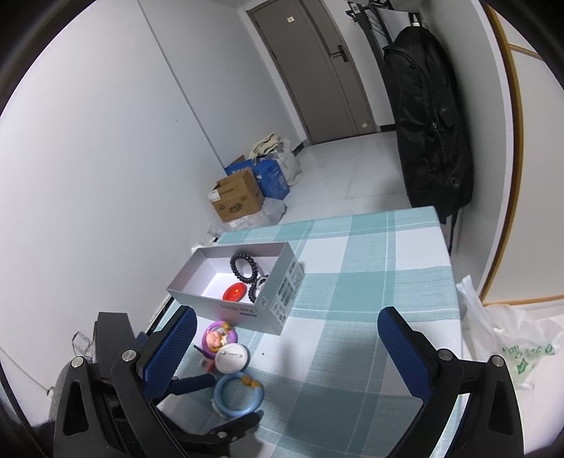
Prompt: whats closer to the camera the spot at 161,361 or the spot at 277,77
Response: The spot at 161,361

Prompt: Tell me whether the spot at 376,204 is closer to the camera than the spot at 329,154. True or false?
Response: True

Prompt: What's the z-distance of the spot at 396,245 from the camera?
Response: 10.6 inches

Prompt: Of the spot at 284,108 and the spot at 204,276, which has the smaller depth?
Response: The spot at 204,276

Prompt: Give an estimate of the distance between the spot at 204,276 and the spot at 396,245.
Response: 12.3 inches

